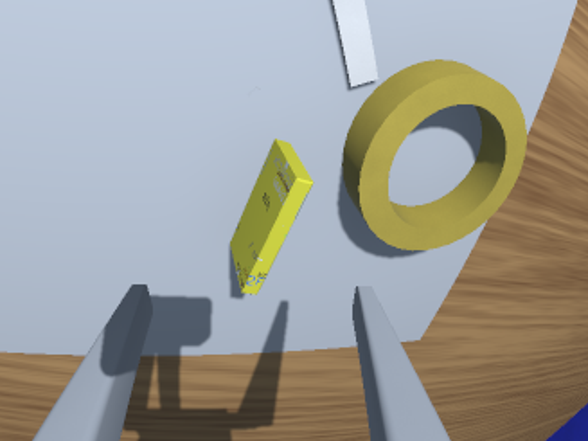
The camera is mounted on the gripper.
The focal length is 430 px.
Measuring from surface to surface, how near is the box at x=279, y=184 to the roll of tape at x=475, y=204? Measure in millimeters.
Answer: 30
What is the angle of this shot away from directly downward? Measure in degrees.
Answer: 39
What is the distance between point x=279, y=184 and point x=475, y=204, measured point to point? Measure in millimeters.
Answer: 126
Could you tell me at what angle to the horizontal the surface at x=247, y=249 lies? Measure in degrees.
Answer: 90
